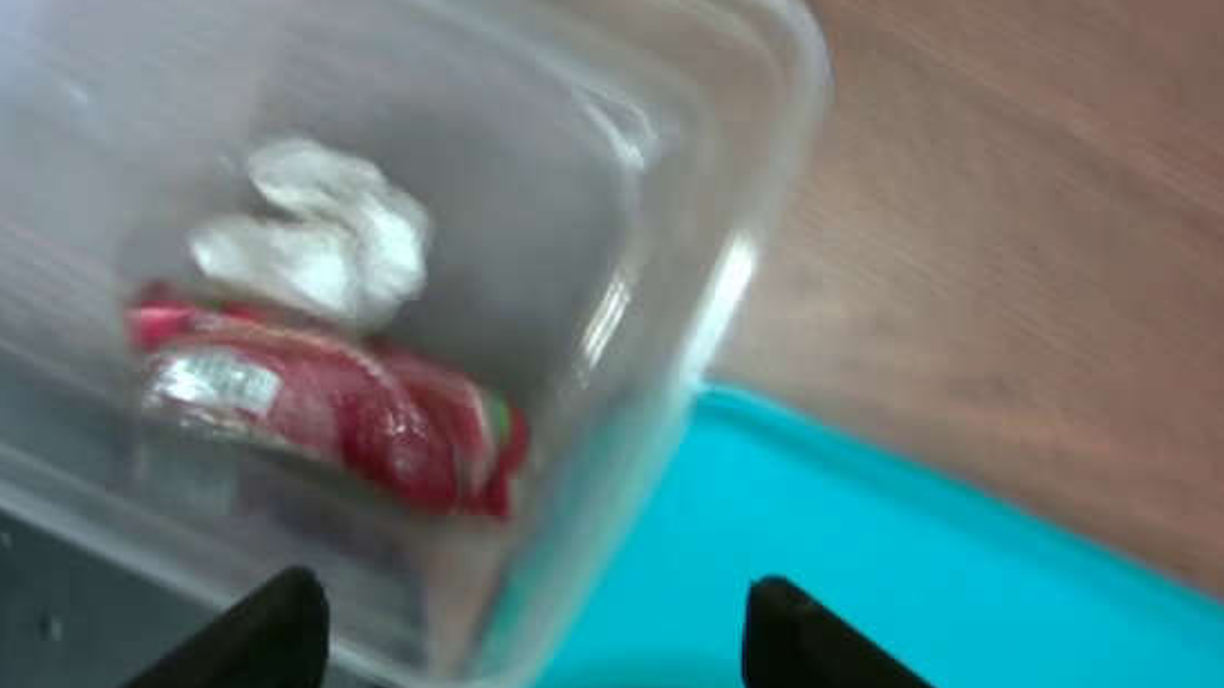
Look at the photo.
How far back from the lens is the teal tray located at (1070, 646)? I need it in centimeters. About 27.7 centimeters from the camera.
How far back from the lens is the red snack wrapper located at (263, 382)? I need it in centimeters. About 21.8 centimeters from the camera.
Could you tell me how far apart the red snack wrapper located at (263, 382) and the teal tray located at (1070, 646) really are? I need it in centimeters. Best guess: 31.1 centimeters.
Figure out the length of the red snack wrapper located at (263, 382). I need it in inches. It's about 5.0 inches long.
